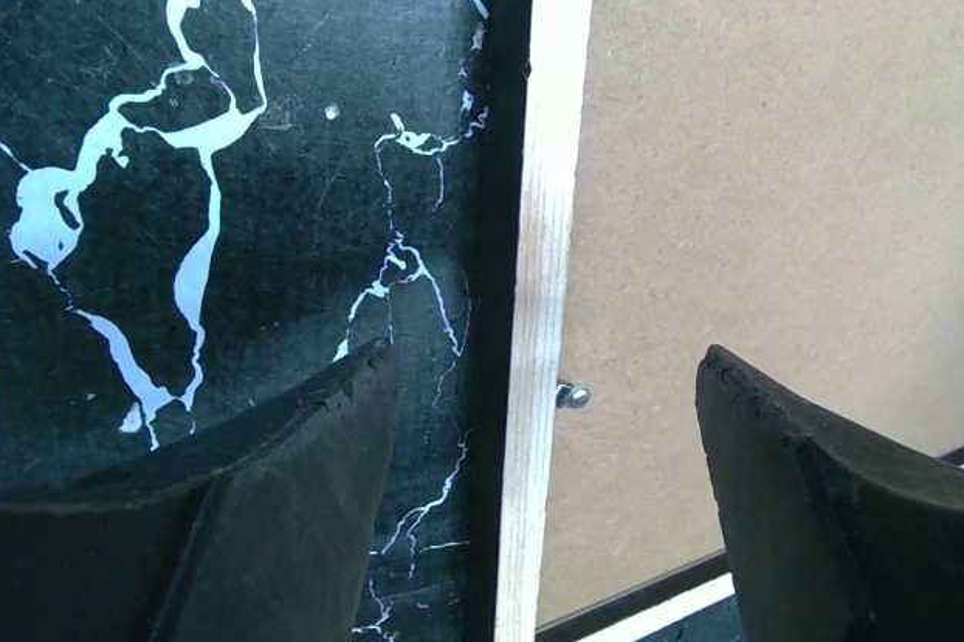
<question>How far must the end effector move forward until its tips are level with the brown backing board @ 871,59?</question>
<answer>Around 103 mm</answer>
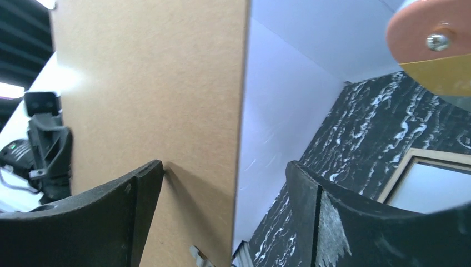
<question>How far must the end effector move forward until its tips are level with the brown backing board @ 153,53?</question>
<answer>Around 50 mm</answer>
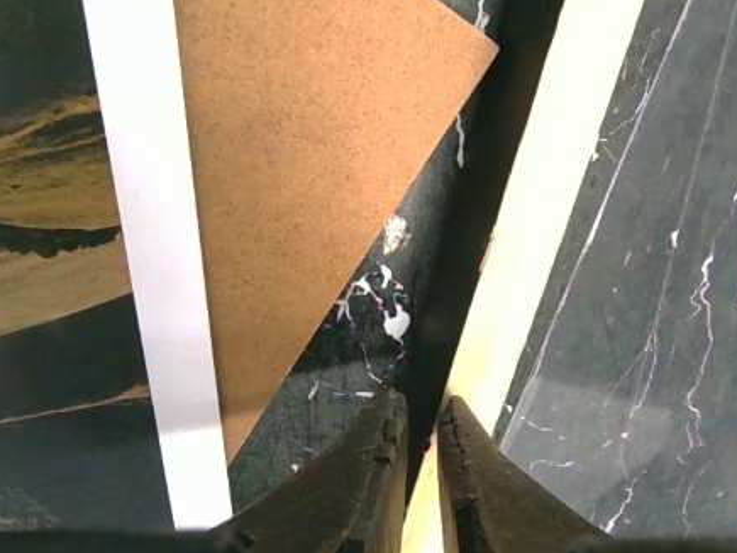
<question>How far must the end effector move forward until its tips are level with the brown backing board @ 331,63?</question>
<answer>Around 30 mm</answer>
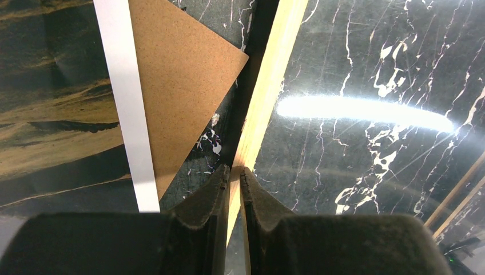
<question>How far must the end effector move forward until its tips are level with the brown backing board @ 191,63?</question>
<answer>Around 24 mm</answer>
